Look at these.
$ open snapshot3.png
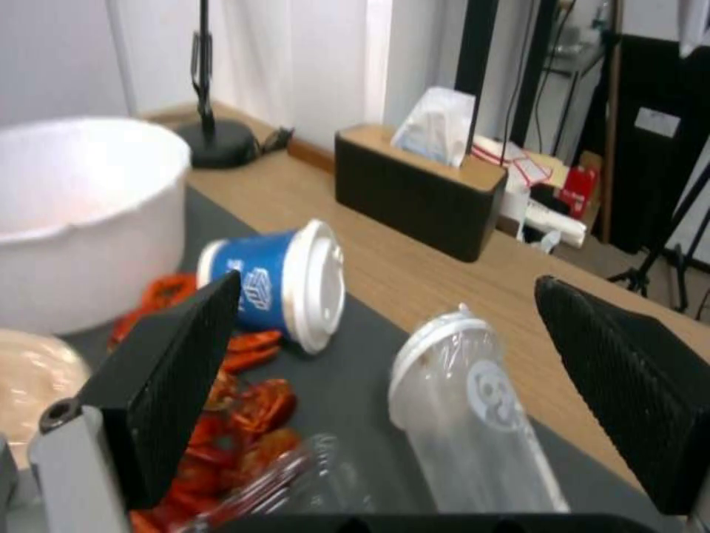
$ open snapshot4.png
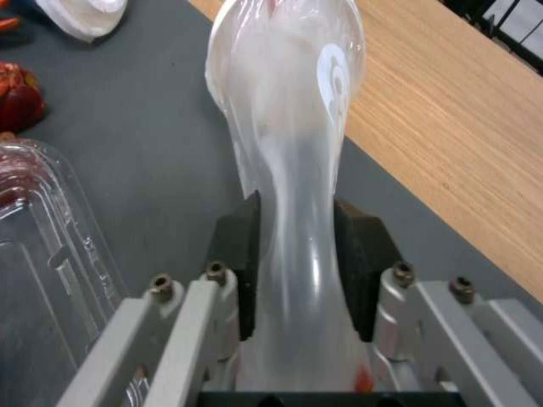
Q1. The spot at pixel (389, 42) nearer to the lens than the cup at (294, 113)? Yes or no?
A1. No

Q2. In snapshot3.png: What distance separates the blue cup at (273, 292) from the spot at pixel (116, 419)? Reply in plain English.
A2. A string stretched from the blue cup at (273, 292) to the spot at pixel (116, 419) would measure 23.2 cm.

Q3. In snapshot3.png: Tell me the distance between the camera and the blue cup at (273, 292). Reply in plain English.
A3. Measured from the camera, the blue cup at (273, 292) is 29.9 cm away.

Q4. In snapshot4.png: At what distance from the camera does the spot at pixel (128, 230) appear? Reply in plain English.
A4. Judging by eye, the spot at pixel (128, 230) is 14.5 cm from the camera.

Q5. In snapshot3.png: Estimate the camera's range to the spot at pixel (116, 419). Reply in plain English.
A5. Relative to the camera, the spot at pixel (116, 419) sits at a depth of 6.8 cm.

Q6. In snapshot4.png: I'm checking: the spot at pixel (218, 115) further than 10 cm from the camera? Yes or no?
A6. Yes

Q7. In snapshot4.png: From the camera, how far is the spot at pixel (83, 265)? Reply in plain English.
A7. In camera coordinates, the spot at pixel (83, 265) has a depth of 12.9 cm.

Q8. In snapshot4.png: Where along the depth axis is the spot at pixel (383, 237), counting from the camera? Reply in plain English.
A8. Measured from the camera, the spot at pixel (383, 237) is 9.4 cm away.

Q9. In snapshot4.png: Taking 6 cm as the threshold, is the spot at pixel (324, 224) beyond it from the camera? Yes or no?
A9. Yes

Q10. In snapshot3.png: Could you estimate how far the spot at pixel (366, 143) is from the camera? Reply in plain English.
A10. The spot at pixel (366, 143) has a depth from the camera of 50.0 cm.

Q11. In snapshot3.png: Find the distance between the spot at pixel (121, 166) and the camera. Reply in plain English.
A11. The picture puts the spot at pixel (121, 166) at a depth of 43.7 cm.

